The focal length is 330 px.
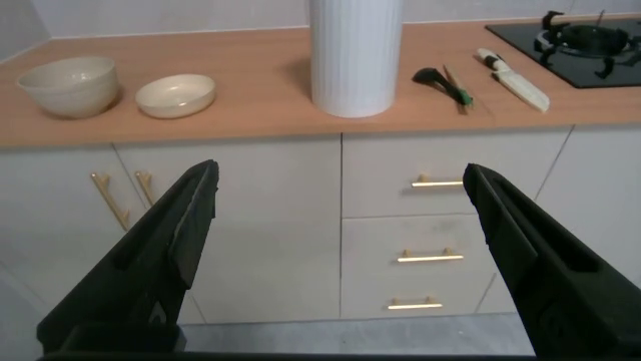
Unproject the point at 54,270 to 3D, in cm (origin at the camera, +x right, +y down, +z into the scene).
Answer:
(-57.2, 19.4, 70.7)

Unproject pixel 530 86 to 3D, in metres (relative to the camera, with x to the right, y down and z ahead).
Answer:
(0.341, -0.151, 0.533)

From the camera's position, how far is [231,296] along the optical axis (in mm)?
788

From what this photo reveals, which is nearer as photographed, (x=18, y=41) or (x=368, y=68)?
(x=368, y=68)

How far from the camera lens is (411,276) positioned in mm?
745

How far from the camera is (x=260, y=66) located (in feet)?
2.194

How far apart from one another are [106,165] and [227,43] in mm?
436

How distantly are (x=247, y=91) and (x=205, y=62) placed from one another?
203 mm

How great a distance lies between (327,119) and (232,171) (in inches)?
7.06

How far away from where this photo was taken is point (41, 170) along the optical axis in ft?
1.774

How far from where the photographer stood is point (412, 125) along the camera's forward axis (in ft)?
1.573

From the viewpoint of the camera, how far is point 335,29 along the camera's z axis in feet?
1.372

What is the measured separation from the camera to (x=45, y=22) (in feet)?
2.786

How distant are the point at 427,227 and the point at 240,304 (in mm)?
485

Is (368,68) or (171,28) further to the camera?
(171,28)

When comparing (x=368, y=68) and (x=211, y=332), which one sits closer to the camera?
(x=368, y=68)

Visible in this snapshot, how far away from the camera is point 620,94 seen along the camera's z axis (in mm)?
535

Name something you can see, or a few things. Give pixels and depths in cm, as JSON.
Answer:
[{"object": "black spoon", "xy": [426, 75], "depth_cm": 56.1}, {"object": "chopsticks", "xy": [454, 83], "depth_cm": 55.6}, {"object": "drawers", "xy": [441, 221], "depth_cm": 63.2}, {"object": "black stove", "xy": [590, 39], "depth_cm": 66.5}, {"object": "pale knife", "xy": [513, 80], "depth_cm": 55.4}, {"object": "ribbed white holder", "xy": [356, 55], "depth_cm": 43.1}]
